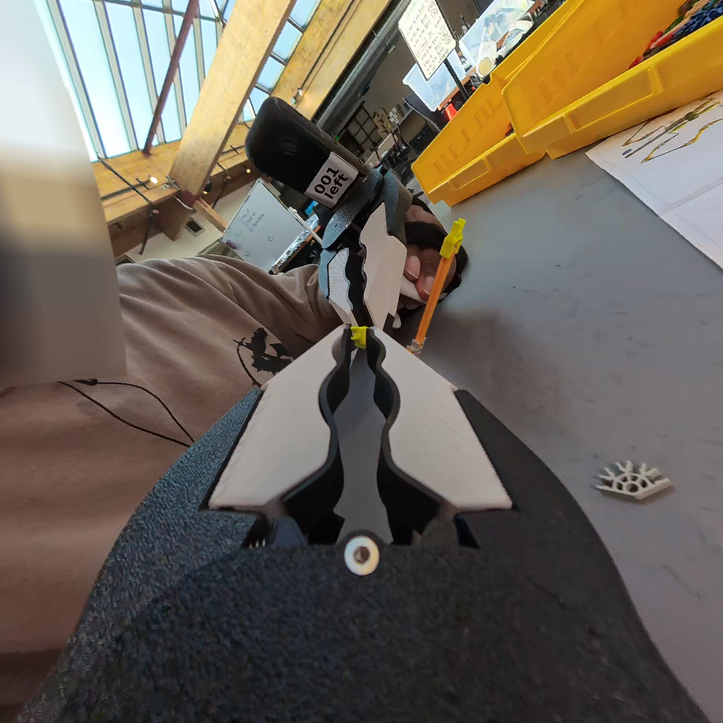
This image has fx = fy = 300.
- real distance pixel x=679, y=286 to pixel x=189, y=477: 237 mm
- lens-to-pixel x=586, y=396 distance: 160 mm
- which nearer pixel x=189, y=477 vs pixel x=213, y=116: Pixel x=189, y=477
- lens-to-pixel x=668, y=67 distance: 237 mm
